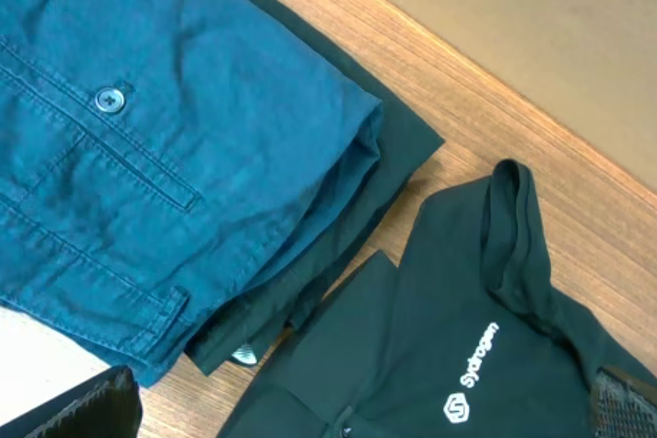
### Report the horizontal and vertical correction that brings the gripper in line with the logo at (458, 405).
Right 0.076 m; down 0.236 m.

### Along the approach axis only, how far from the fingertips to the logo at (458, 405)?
0.213 m.

